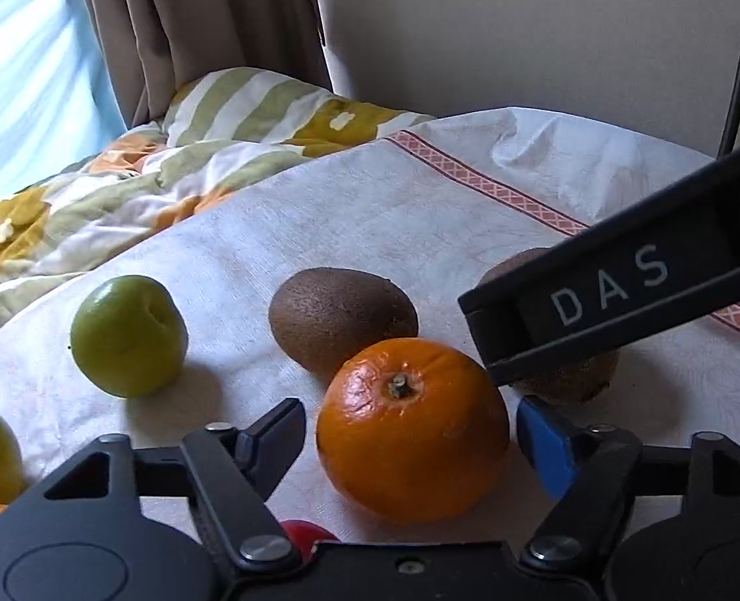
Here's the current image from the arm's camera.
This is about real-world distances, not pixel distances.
(1) Between the point at [588, 329] and the point at [124, 556], what's the distance?
Solution: 79 mm
(2) Which is the more distant of the point at [482, 130] and the point at [124, 556]?
Solution: the point at [482, 130]
(3) What distance separates the point at [480, 81] from the camera?
Solution: 911 mm
(4) Depth reading at the point at [593, 473]?
Solution: 80 mm
(5) Camera-to-point at [588, 329] range?
Solution: 74 mm
(6) I want to know how far the point at [716, 18] is from the camera.
Solution: 451 mm
